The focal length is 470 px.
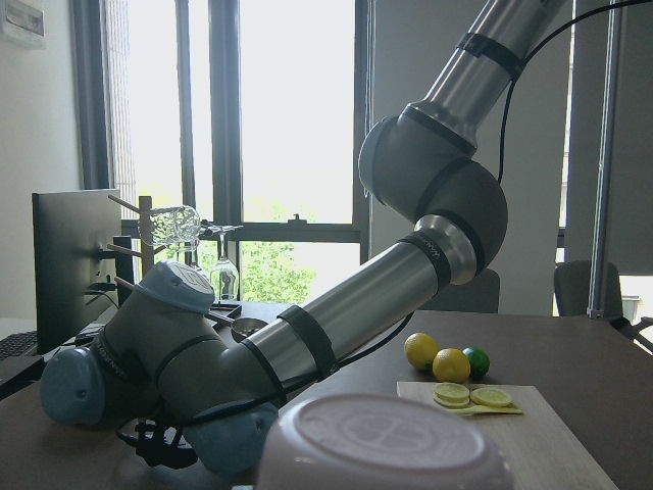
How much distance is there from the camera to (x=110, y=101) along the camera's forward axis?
9.240 feet

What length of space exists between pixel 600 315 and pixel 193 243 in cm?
106.9

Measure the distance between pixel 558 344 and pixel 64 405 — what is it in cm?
98.8

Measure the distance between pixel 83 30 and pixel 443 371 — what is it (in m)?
2.802

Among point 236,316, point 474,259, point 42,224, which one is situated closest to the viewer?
point 474,259

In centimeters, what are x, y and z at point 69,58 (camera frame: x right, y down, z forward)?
(-143.7, -105.7, 264.4)

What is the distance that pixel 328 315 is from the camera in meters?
0.504

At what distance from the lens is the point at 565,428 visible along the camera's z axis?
691 mm

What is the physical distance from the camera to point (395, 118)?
65.8cm

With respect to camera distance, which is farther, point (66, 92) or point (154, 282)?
point (66, 92)

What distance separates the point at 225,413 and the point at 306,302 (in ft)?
0.478

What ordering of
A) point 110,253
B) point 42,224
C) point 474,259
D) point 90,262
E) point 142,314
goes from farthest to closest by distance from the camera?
point 110,253 > point 90,262 > point 42,224 > point 474,259 > point 142,314

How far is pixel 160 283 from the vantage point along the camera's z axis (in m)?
0.501

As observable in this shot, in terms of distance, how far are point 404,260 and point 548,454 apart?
1.115ft

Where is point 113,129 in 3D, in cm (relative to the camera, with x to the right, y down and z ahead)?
(-127.6, -71.0, 284.0)

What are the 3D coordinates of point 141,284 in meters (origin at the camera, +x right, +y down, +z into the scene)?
(-0.200, 0.039, 0.512)

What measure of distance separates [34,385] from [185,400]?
578mm

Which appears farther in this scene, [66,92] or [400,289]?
[66,92]

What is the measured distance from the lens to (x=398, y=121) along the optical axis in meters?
0.648

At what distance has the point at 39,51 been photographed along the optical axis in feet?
7.847

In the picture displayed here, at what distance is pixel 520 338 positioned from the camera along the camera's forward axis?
1.114 metres

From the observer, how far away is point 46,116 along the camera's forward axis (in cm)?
246.6

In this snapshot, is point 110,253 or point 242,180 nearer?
point 110,253
